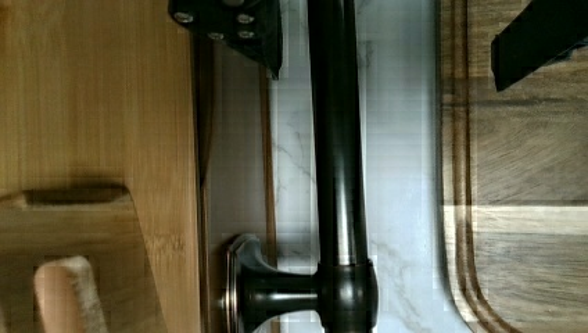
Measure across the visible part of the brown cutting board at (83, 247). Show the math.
Actual span ≈ 3.6 cm
Edges: (83, 189), (83, 308)
Span in the image = 308 − 189 = 119 px
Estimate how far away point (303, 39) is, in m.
0.278
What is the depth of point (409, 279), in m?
0.261
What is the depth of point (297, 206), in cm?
27.4
